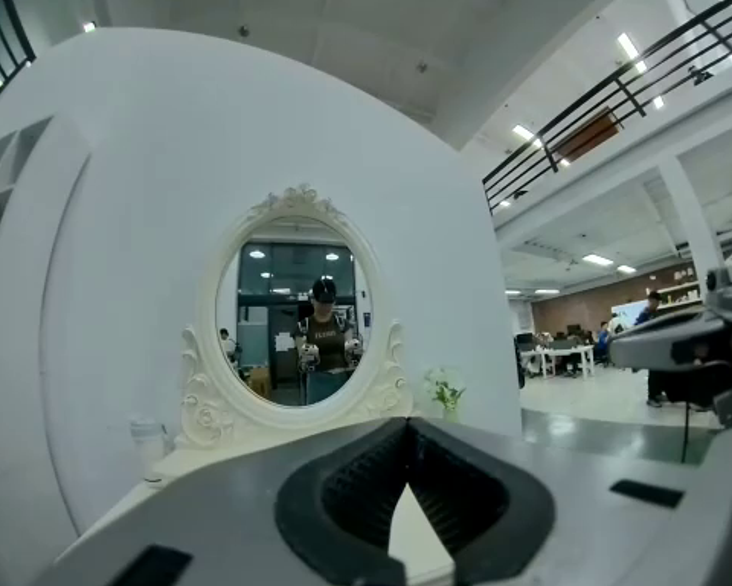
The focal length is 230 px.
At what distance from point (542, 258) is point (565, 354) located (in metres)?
2.478

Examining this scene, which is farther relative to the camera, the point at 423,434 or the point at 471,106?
the point at 471,106

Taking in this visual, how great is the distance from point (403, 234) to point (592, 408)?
132.98 inches

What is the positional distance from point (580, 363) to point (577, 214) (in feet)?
12.742

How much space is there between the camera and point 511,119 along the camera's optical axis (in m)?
3.751

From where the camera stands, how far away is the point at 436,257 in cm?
84.0

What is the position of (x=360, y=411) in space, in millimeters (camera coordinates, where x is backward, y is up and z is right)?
(-613, -339, -22)

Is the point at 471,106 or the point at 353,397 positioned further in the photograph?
the point at 471,106

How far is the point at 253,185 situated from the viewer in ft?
2.267

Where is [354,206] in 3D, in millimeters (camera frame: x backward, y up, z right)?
(-778, 301, -44)

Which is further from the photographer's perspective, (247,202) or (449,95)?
(449,95)

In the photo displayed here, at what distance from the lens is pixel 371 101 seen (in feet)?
3.239

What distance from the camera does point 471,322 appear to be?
822 millimetres

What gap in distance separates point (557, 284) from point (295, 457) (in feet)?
20.971

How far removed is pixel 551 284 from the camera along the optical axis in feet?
14.523

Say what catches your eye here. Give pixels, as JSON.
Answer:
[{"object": "mirror", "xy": [296, 322]}]

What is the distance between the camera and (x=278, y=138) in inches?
29.89

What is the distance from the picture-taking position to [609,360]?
3.492 meters
